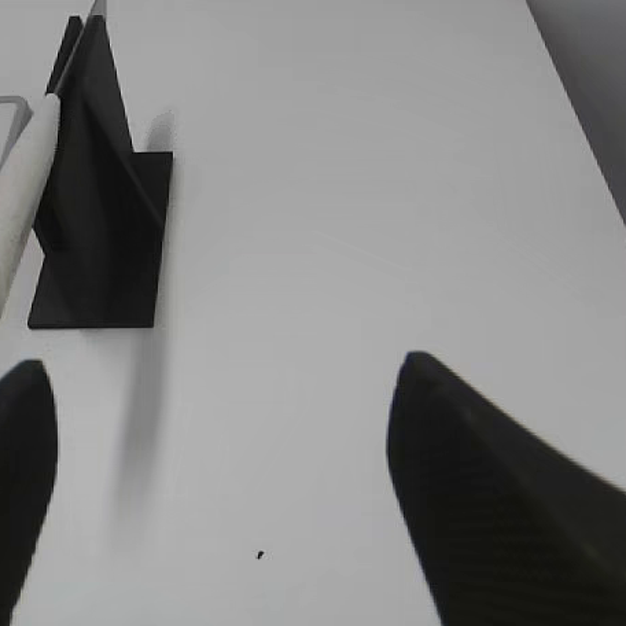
Question: How much farther forward along the tool axis is the black stand at <99, 227> than the fingertips? Tell me briefly.
Answer: 27.7 centimetres ahead.

Question: side-to-side offset of the black stand at <99, 227> from fingertips
Answer in a sentence.
Answer: It comes to 7.0 centimetres left.

